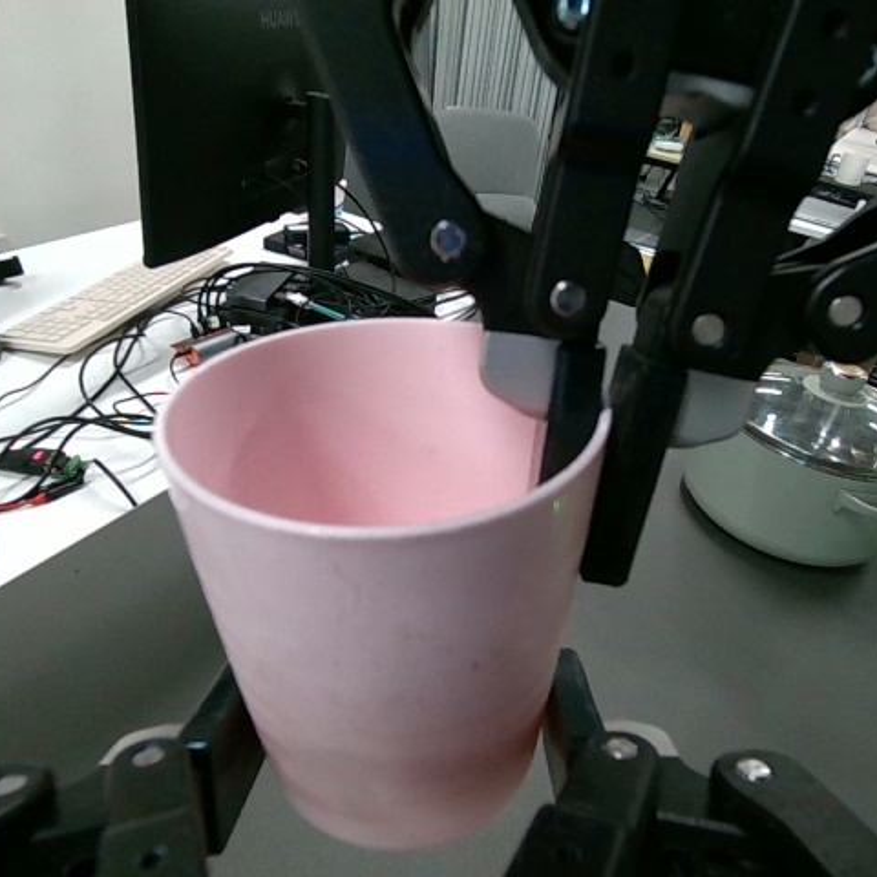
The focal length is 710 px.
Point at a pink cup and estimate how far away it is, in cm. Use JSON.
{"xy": [386, 565], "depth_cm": 8.4}
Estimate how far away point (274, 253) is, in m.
1.337
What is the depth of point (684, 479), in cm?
85.8
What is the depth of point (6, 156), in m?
2.107
